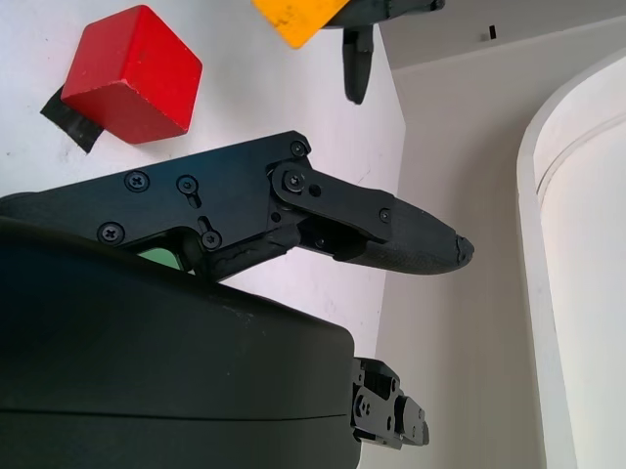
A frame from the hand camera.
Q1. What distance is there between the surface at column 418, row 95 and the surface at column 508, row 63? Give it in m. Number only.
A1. 0.32

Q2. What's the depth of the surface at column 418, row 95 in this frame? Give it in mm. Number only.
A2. 1464

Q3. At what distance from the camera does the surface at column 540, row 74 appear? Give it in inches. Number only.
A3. 50

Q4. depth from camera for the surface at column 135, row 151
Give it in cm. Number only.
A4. 24

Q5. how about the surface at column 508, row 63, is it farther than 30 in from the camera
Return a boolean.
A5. true

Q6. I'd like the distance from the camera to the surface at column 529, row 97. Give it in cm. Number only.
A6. 123

